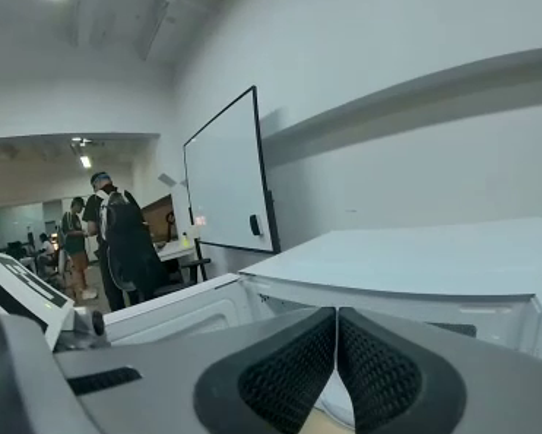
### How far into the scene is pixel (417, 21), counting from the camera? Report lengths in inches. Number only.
20.2

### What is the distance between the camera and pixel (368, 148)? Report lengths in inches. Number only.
36.6

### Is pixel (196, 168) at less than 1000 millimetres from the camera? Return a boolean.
false

